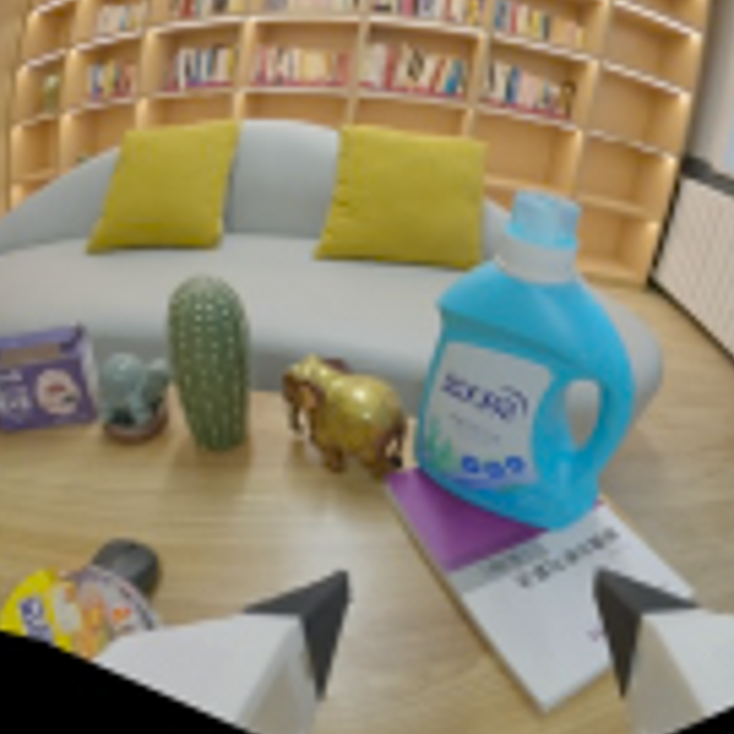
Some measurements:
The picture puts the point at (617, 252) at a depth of 262 centimetres.
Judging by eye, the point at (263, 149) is 124 centimetres from the camera.
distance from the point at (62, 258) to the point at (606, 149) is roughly 272 centimetres
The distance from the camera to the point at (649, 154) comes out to 221 centimetres.
